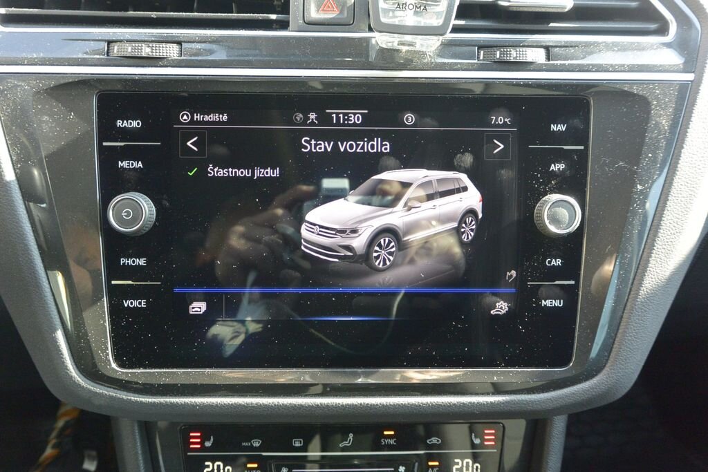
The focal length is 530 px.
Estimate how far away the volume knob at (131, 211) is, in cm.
25.7
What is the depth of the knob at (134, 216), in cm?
25.7
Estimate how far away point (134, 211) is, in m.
0.252
